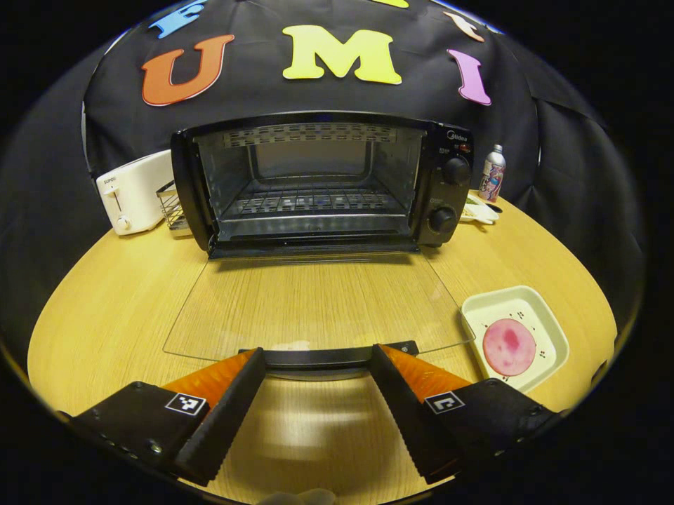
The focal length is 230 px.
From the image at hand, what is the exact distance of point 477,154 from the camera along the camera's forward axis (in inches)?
22.79

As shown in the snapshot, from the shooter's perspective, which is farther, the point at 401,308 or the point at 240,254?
the point at 240,254

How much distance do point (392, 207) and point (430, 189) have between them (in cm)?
6.3

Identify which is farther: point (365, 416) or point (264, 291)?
point (264, 291)

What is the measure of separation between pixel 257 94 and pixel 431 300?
62.5cm

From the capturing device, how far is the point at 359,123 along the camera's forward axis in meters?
0.177

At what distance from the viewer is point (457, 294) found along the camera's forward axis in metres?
0.223

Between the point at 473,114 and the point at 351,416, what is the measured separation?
867 mm

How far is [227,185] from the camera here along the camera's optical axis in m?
0.262

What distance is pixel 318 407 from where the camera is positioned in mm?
128

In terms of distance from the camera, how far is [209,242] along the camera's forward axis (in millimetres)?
243

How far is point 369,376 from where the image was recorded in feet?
0.500

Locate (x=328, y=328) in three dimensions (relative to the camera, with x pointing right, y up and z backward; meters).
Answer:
(-0.006, -0.077, -0.190)

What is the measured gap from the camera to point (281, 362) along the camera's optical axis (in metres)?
0.144

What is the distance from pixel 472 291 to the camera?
227mm

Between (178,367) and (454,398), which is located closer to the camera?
(454,398)

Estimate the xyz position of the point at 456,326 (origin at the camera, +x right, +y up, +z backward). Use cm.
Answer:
(11.9, -8.2, -18.9)

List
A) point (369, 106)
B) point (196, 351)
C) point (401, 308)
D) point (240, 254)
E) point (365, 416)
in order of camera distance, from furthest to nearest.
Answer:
1. point (369, 106)
2. point (240, 254)
3. point (401, 308)
4. point (196, 351)
5. point (365, 416)

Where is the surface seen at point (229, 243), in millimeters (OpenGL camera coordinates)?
(-128, 13, -248)

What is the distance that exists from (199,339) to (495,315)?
30.7 centimetres

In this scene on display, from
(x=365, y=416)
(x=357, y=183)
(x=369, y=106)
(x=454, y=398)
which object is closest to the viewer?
(x=454, y=398)

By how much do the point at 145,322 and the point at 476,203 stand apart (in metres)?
0.609

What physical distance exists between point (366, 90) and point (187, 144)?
0.522 metres
